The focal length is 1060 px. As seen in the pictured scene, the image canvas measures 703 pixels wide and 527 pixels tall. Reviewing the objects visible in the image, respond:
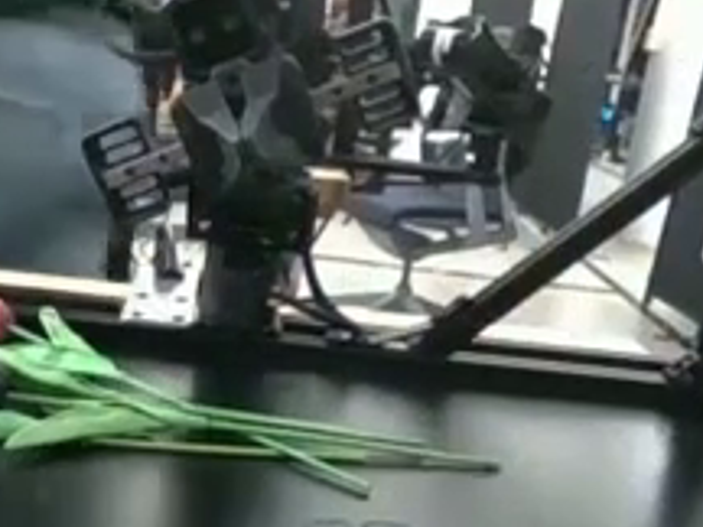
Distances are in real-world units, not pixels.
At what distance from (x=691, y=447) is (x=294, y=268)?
1.049 feet

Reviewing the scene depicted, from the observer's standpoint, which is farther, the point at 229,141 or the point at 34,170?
the point at 34,170

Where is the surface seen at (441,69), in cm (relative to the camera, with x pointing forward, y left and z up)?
(197.2, -15.6, 34.2)

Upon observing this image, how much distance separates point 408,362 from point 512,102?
4.321 ft

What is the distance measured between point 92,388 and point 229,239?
0.534 feet

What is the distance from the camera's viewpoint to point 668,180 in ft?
2.546

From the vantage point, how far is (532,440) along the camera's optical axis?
2.196ft

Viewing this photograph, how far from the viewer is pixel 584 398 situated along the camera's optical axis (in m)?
0.768

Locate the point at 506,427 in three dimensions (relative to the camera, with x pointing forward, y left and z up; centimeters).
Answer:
(68.4, -9.9, -10.7)

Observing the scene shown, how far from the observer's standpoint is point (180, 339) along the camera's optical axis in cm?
75.0

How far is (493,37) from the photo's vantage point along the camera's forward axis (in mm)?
1959

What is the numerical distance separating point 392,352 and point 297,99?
0.833 feet

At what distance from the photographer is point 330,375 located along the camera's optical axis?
2.413 feet

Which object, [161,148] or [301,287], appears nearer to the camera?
[161,148]

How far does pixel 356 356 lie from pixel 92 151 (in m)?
0.261

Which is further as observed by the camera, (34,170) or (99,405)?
(34,170)

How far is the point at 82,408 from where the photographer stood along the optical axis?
0.592 m

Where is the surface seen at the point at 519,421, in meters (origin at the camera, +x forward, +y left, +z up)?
(0.700, -0.110, -0.105)

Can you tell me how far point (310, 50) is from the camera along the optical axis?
609 mm

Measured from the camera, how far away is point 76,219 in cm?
92.8

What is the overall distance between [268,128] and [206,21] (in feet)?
0.224
